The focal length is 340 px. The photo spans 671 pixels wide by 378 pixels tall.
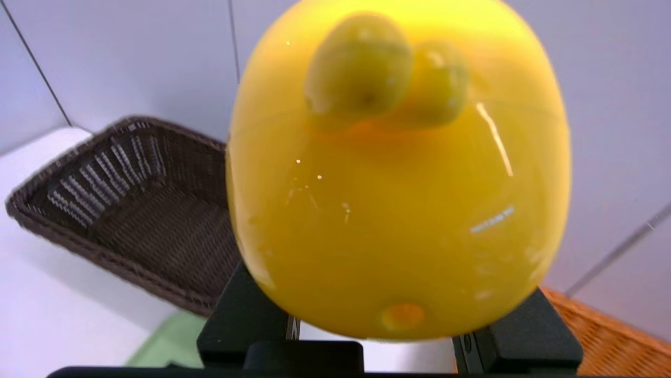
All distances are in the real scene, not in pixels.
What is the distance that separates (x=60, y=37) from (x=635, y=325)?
0.786m

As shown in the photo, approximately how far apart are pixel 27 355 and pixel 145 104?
0.323 m

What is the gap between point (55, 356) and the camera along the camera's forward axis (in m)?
0.347

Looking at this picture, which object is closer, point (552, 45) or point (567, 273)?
point (552, 45)

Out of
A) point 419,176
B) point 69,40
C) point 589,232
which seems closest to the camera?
point 419,176

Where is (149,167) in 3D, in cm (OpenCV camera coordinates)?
(-27.5, -3.5, 49.4)

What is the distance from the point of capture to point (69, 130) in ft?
1.978

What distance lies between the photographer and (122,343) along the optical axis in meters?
0.362

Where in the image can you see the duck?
(398,172)

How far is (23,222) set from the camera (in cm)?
34.2

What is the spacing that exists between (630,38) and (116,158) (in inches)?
21.42

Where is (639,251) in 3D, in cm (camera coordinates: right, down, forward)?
(27.0, 5.4, 30.3)

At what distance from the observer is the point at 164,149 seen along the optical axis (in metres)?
0.479

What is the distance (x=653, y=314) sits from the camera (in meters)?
0.329

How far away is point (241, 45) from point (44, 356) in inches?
14.91

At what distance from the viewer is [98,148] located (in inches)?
16.80

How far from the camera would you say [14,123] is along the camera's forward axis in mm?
537

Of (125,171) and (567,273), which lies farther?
(125,171)
